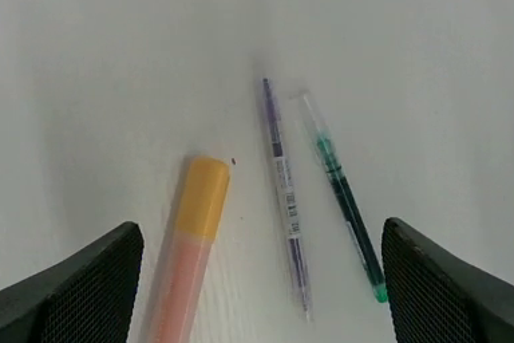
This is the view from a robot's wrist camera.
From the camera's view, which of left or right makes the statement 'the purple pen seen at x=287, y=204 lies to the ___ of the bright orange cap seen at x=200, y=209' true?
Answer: right
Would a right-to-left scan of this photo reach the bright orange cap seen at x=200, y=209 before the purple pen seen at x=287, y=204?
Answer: no
